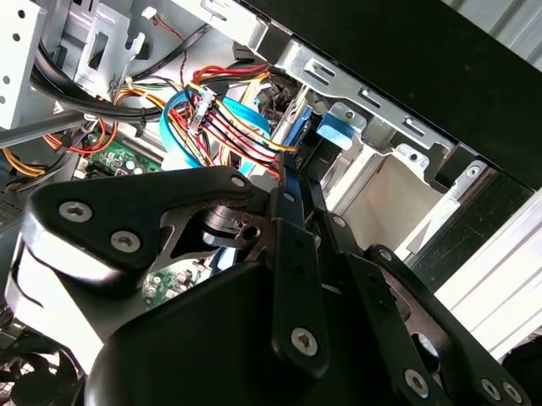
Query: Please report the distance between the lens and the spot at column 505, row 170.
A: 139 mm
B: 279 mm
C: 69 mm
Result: A
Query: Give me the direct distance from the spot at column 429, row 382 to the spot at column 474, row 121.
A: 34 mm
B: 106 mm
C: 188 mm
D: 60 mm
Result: B
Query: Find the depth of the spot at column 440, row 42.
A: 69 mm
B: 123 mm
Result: B
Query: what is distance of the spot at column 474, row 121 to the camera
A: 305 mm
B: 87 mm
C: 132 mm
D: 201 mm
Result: C
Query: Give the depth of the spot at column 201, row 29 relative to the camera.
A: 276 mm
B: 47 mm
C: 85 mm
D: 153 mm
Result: A
